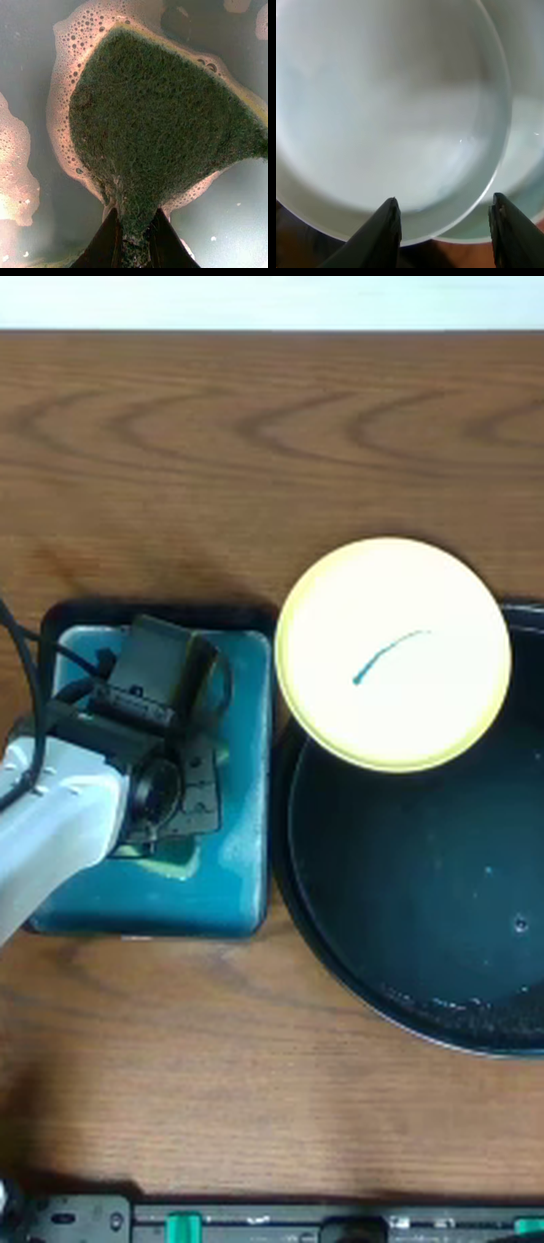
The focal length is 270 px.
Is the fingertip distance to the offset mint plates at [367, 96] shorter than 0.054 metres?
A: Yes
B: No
B
